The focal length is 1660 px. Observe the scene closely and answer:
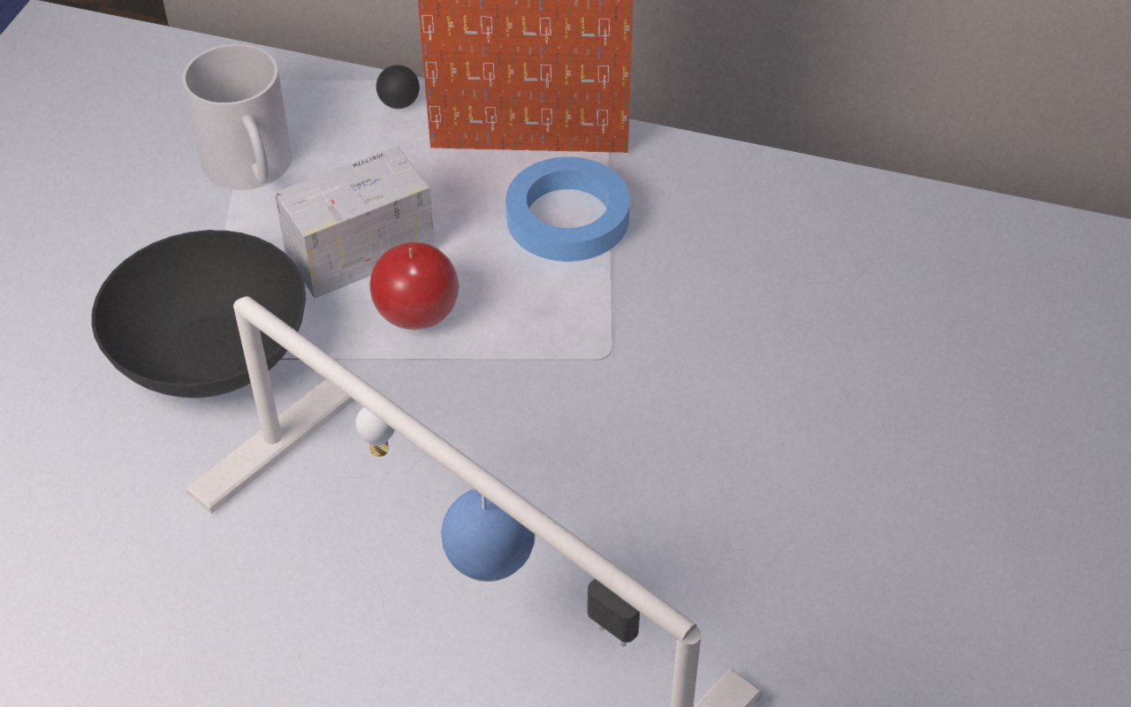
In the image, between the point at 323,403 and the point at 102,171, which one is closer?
the point at 323,403

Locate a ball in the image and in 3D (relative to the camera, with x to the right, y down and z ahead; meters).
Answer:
(484, 539), at (-0.056, 0.128, 1.141)

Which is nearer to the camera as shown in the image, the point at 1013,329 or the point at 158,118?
the point at 1013,329

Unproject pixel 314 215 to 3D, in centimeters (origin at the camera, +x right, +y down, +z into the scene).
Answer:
(-21.6, -11.9, 142.5)

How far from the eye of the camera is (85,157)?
5.226 ft

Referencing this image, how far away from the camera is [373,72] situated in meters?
1.676

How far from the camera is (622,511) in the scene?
4.324 ft

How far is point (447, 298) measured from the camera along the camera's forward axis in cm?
140.9

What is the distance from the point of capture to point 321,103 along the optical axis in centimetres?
164.1

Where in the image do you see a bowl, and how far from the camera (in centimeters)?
(192, 310), 145.1 centimeters

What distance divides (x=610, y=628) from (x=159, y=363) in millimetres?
525

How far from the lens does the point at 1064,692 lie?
1211mm

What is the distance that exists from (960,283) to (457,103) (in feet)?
1.614

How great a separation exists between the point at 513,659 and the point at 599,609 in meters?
0.171

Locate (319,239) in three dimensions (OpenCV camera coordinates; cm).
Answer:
(-21.1, -9.7, 142.1)

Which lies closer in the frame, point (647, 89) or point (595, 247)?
point (595, 247)

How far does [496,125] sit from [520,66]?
0.251ft

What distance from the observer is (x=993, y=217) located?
153.6cm

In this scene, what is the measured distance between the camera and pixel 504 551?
1145 millimetres
